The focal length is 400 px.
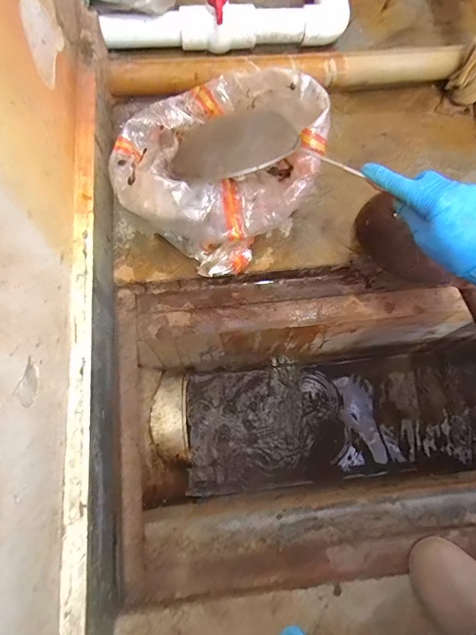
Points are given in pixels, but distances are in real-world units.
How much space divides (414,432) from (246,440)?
0.516 metres

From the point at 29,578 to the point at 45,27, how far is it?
557mm

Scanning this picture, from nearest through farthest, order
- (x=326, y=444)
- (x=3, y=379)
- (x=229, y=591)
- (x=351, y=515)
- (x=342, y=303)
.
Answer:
(x=3, y=379) → (x=229, y=591) → (x=351, y=515) → (x=342, y=303) → (x=326, y=444)

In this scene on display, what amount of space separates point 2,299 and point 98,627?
36.2cm

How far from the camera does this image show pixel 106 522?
469 millimetres

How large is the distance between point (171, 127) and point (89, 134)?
0.371ft

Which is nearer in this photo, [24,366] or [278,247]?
[24,366]

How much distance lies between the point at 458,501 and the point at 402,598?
0.163 meters

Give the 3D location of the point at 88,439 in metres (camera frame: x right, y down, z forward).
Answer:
(-0.161, 0.131, 0.433)

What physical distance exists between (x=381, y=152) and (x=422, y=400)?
0.664 metres

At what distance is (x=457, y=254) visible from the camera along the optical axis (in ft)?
1.289

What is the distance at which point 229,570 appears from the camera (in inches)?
20.39

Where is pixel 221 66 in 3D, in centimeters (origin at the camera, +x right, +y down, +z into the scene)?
(-2.8, -41.0, 66.0)

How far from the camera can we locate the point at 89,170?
20.97 inches

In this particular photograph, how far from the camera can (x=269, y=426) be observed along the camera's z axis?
880 millimetres

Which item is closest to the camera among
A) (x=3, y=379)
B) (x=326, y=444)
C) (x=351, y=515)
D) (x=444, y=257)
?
(x=3, y=379)

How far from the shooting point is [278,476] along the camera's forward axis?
84.8 cm

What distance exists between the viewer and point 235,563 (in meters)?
0.521

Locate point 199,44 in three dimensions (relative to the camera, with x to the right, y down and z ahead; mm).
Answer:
(-68, -486, 720)

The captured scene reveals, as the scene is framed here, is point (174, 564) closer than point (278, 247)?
Yes

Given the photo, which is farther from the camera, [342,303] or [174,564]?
[342,303]

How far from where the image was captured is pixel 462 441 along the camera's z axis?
3.254 feet

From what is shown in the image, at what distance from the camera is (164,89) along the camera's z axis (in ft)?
2.194
